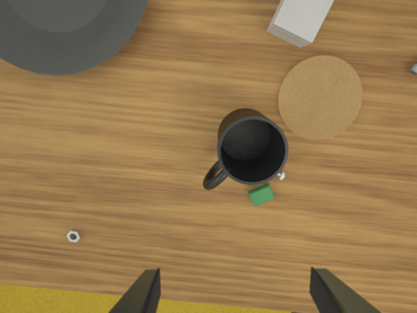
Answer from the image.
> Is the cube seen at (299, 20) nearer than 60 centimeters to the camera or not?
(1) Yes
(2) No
1
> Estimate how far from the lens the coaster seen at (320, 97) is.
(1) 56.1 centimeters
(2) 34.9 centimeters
2
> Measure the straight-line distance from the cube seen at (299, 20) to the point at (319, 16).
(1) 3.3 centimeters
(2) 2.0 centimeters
2
